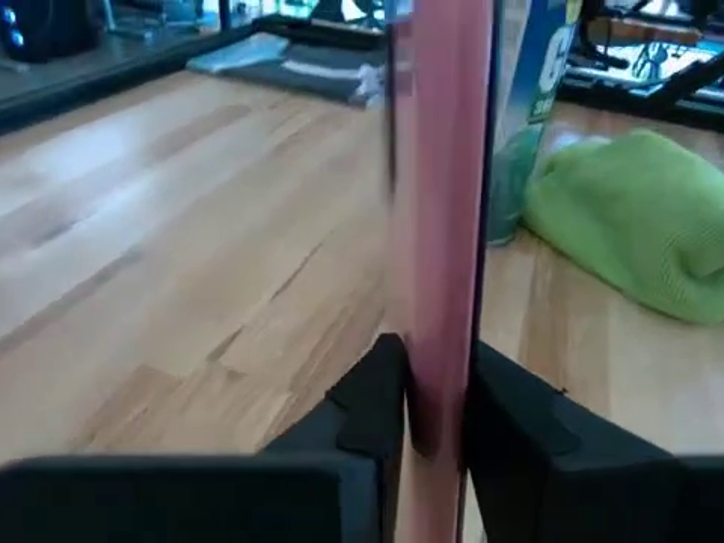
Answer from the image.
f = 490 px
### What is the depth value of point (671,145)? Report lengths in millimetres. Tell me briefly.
The camera is separated from point (671,145) by 280mm.

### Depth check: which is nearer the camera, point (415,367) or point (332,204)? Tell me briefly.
Of the two, point (415,367) and point (332,204), the one nearest the camera is point (415,367).

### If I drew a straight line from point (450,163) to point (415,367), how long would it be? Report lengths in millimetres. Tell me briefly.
The distance separating point (450,163) and point (415,367) is roughly 35mm.

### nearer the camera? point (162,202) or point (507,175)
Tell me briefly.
Between point (162,202) and point (507,175), the one more in the foreground is point (507,175).

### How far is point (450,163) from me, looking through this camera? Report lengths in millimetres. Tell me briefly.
Along the camera's viewing axis, point (450,163) is 74mm out.

